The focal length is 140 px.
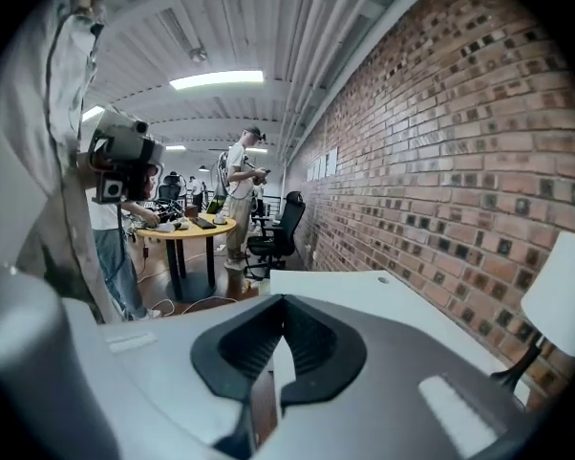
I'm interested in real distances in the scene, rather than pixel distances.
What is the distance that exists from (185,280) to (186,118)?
13.316 feet

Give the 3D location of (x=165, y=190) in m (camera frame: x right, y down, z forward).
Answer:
(-2.167, -0.691, 2.054)

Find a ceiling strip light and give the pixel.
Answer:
(216, 78)

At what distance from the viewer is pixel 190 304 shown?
1097 mm

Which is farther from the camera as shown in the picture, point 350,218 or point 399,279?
point 350,218

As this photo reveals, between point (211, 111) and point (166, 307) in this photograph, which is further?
point (211, 111)

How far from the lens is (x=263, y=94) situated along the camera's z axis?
183.5cm

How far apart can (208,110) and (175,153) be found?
2.361 m

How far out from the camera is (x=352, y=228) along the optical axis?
1.007 meters

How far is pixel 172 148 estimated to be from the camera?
355.4 cm

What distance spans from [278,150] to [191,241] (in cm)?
344.1

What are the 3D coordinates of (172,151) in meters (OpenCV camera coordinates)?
(-3.901, -2.655, 3.722)

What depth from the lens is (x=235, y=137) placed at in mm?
3866

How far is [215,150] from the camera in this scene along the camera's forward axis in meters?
4.035

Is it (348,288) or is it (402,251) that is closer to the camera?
(348,288)

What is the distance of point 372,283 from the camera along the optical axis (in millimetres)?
540

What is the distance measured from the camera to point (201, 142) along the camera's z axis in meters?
3.805

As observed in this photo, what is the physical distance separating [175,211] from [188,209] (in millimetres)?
373
